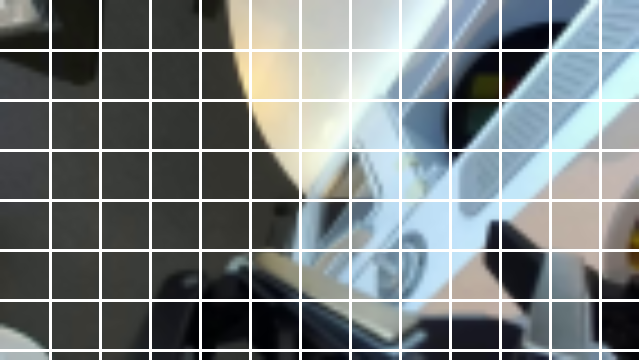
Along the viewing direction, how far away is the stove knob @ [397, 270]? 10.1 in
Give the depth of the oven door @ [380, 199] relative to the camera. 14.1 in
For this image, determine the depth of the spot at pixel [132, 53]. 53.8 in
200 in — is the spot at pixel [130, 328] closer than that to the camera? yes
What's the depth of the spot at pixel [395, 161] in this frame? 14.5 in
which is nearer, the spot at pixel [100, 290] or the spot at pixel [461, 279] the spot at pixel [461, 279]
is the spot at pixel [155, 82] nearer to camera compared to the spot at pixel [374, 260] no
